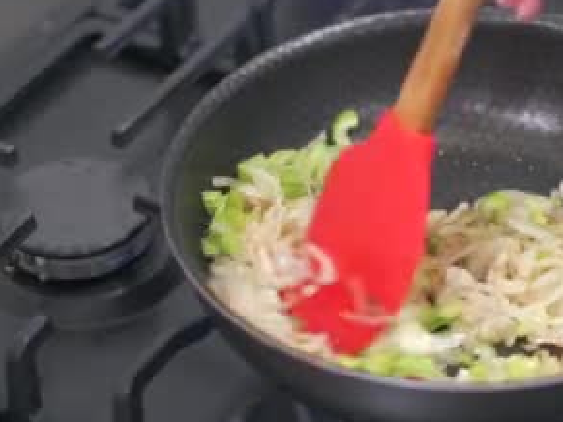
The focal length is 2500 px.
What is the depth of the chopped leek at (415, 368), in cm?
105.3
